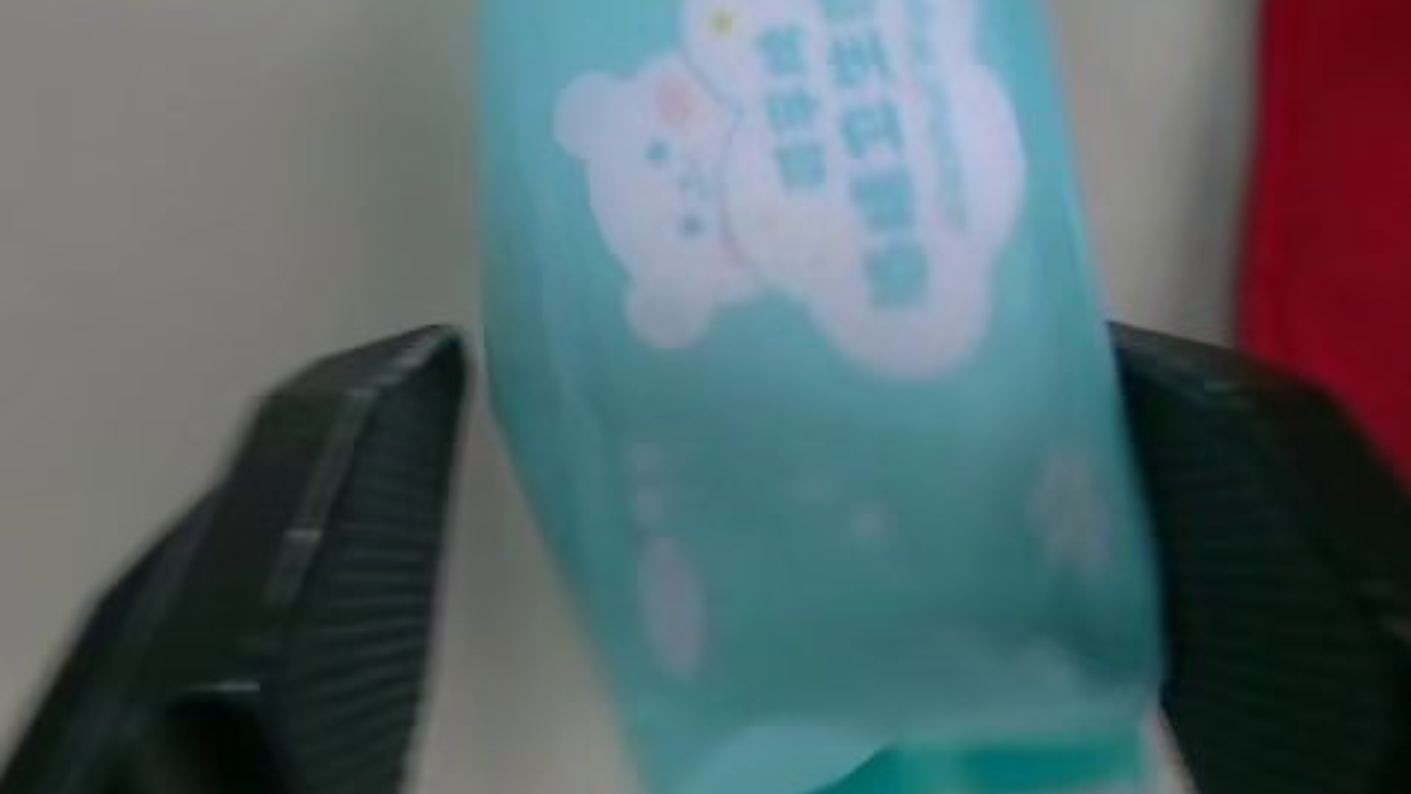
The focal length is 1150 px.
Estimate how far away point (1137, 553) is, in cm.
8.1
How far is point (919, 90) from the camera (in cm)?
8.6
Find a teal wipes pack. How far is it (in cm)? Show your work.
Pixel: (816, 482)
Endpoints: (485, 326), (1080, 199)
Span in pixels = sqrt((1080 - 485)^2 + (326 - 199)^2) = 608 px
Actual span: about 4.7 cm
Depth = focal length * actual span / span in pixels = 1150 * 4.7 / 608 = 8.9 cm
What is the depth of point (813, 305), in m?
0.083
